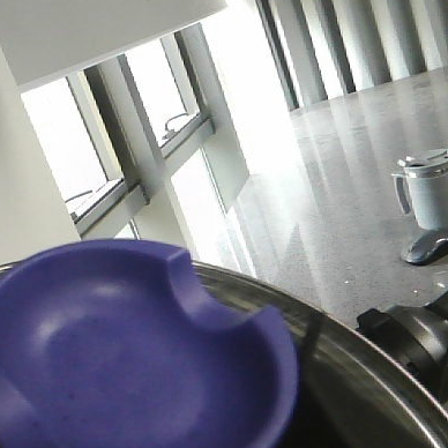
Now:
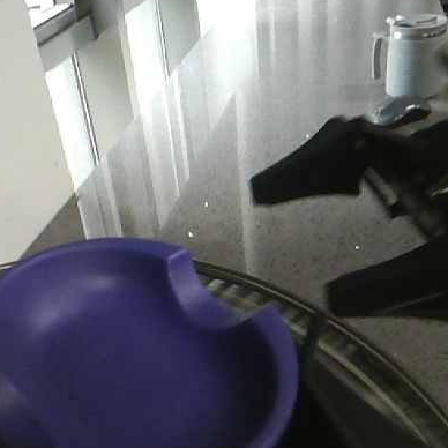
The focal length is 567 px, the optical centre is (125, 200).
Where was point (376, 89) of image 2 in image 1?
[410, 223]
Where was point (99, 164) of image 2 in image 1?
hidden
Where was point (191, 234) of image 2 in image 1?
hidden
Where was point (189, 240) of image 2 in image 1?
hidden
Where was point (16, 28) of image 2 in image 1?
[61, 236]
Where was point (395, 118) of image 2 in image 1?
[427, 254]
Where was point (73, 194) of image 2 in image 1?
hidden
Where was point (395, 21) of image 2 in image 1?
[406, 162]
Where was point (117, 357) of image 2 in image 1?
moved
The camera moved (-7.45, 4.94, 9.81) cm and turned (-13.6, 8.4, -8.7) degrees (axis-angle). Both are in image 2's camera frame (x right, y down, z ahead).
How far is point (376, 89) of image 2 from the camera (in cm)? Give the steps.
In image 1: (410, 223)
Lens distortion: small
Corrected for the turn = (410, 223) rotated by (13.6, -8.4, 8.7) degrees = (318, 125)
Parallax in x = 318 − 376 = -58 px
Pixels from centre = 318 − 125 = 193 px
Depth = (focal length × move right − pixels from centre × move ahead) ÷ parallax = (567 × (-7.45) − 193 × 9.81) ÷ (-58) = (-4224.15 − 1893.33) ÷ (-58) = -6117.48 ÷ (-58) = 105.5 cm
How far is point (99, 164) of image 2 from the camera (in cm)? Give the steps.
In image 1: hidden, so can't triangulate
Estimated depth ≈ 95.5 cm
